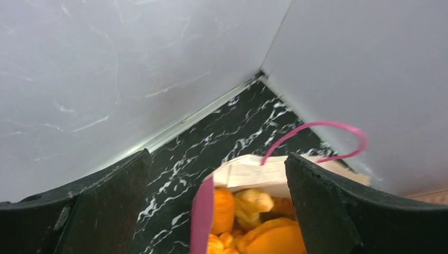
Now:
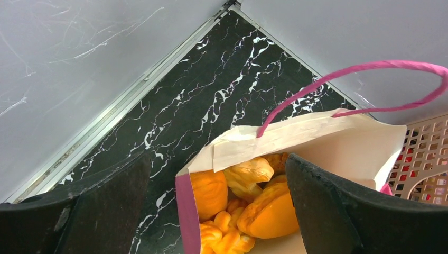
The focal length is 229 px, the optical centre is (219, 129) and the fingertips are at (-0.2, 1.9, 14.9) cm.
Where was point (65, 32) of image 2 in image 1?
[146, 80]
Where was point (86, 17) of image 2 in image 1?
[161, 73]
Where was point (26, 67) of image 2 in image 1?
[117, 98]
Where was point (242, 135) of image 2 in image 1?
[251, 161]
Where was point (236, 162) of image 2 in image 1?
[244, 183]
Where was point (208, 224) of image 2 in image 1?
[214, 235]
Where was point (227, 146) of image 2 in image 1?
[240, 167]
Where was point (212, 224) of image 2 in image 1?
[217, 237]
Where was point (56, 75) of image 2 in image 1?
[130, 106]
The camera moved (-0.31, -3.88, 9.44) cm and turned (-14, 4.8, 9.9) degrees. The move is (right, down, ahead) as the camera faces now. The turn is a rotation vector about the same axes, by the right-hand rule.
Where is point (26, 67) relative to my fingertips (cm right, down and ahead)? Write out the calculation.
Same point in image 1: (117, 98)
Lens distortion: small
With the camera's turn undone = (117, 98) rotated by (14, -4.8, -9.9) degrees = (77, 58)
Shift in x = 77 - 26 = 51 px
Pixels from centre = 77 - 219 = -142 px
Depth = (focal length · move right - pixels from centre · move ahead) / shift = (229 · (-0.31) - (-142) · 9.44) / 51 = (-70.99 - (-1340.48)) / 51 = 1269.49 / 51 = 24.9 cm
Right of the camera ≈ -21.4 cm
Down from the camera ≈ -6.7 cm
Offset = (right, down, depth) - fingertips = (-21.4, -6.7, 24.9) - (-0.2, 1.9, 14.9) = (-21.2, -8.6, 10.0) cm
Between the fingers? no
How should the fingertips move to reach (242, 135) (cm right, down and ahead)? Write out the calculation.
Same point in image 1: (251, 161)
Lens distortion: small
With the camera's turn undone = (251, 161) rotated by (14, -4.8, -9.9) degrees = (232, 101)
Shift in y = 101 - 135 = -34 px
Pixels from centre = 101 - 129 = -28 px
Depth = (focal length · move down - pixels from centre · move ahead) / shift = (229 · (-3.88) - (-28) · 9.44) / (-34) = (-888.52 - (-264.32)) / (-34) = -624.2 / (-34) = 18.4 cm
Right of the camera = (x - centre x) · depth / focal length = (242 - 219) · 18.4 / 229 = 1.8 cm
Down from the camera = (y - centre y) · depth / focal length = (135 - 129) · 18.4 / 229 = 0.5 cm
Offset = (right, down, depth) - fingertips = (1.8, 0.5, 18.4) - (-0.2, 1.9, 14.9) = (2.0, -1.4, 3.5) cm
Between the fingers? no
